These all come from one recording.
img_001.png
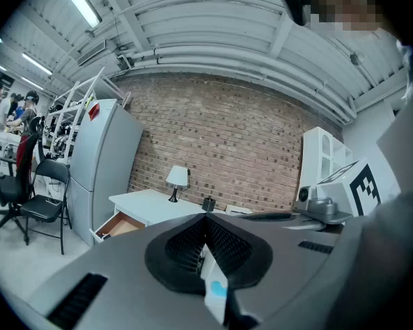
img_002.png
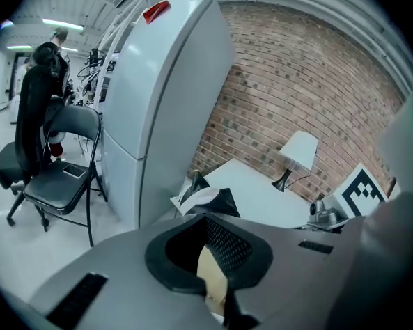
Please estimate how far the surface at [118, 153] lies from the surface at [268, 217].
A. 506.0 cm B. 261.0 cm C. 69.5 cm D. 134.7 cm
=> C. 69.5 cm
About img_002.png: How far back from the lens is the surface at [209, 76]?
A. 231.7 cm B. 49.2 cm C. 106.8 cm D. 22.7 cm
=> B. 49.2 cm
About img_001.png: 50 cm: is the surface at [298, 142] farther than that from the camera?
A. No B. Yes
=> B. Yes
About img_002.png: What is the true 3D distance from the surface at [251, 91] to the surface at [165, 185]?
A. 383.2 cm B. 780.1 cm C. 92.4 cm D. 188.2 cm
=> C. 92.4 cm
